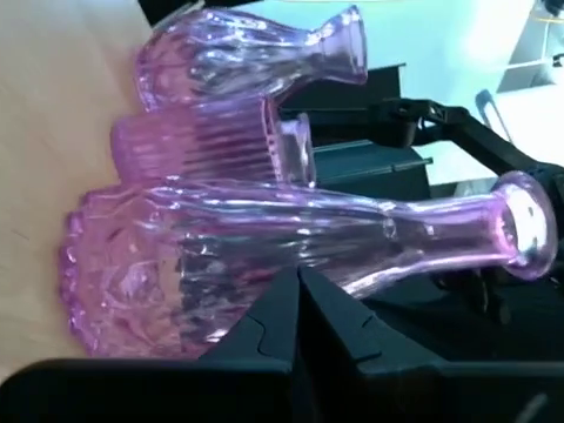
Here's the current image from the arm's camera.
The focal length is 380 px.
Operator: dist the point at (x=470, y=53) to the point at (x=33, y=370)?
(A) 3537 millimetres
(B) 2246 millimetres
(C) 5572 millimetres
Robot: A
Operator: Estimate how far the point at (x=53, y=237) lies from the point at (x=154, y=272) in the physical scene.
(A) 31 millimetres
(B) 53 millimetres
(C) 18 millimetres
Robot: A
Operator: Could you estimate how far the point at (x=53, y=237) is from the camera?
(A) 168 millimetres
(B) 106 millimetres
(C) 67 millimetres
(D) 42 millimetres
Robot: B
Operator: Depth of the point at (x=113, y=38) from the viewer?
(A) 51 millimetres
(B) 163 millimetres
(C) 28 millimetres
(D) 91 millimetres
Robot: B
